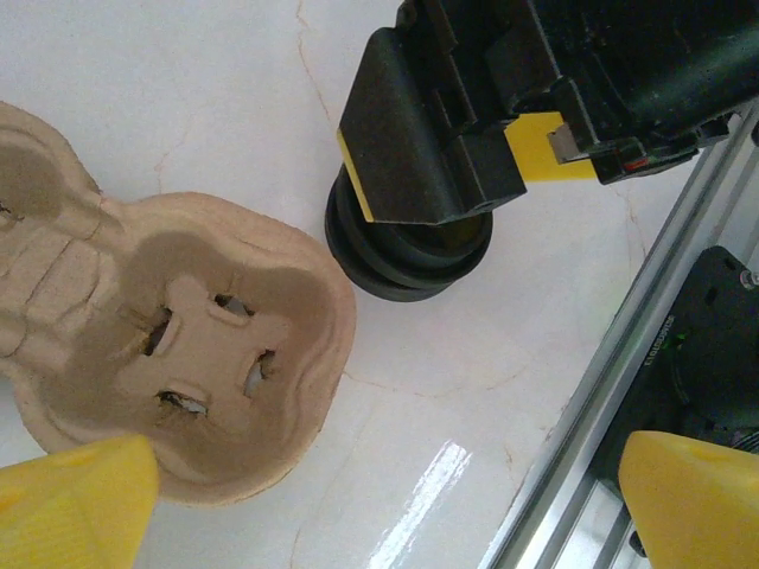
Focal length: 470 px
Q1. After going 6 centimeters forward, am I still short of the brown moulded-pulp cup carrier located at (x=202, y=320)?
A1. Yes.

Q2. Is the brown moulded-pulp cup carrier located at (x=202, y=320) left or right of the gripper, and by how much, in cm? Number only. Count right as positive.
A2. -8.2

